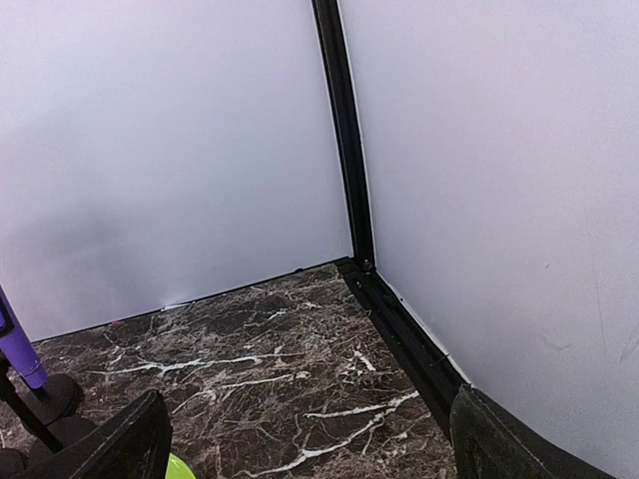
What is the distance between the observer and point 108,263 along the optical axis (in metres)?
0.505

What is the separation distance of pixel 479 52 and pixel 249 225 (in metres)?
0.424

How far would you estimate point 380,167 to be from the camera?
470 millimetres

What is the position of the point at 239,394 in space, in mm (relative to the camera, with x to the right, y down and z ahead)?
(-80, 174, 354)

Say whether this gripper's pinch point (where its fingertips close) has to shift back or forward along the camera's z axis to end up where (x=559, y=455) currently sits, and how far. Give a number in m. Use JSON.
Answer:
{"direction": "back", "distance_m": 0.043}

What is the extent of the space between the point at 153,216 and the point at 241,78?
249mm

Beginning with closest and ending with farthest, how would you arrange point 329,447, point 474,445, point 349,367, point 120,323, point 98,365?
point 474,445, point 329,447, point 349,367, point 98,365, point 120,323

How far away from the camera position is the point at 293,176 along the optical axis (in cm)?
53.4

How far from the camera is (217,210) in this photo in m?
0.523

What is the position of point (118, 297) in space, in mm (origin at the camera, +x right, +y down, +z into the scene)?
(-338, 101, 532)

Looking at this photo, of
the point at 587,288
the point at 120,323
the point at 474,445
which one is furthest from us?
the point at 120,323

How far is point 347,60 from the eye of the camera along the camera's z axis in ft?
1.498

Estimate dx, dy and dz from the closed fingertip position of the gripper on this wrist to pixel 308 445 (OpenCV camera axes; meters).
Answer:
(-0.003, 0.142, 0.190)

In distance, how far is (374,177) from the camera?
1.637ft

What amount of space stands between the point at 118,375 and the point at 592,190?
21.46 inches

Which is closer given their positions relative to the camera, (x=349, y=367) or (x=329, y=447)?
(x=329, y=447)

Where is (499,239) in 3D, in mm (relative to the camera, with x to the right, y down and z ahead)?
(158, 0, 255)

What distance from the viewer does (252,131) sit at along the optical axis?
0.490 metres

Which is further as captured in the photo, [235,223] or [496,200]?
[235,223]

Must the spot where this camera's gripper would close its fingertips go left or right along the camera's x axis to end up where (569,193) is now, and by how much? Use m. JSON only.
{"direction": "right", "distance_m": 0.162}

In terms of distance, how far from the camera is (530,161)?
7.76 inches

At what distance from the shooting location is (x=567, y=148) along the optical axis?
0.162 metres

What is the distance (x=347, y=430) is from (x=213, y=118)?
0.439m

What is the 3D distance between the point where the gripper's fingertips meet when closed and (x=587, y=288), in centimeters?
19.5

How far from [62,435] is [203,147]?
0.439 metres

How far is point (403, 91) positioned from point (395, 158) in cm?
9.4
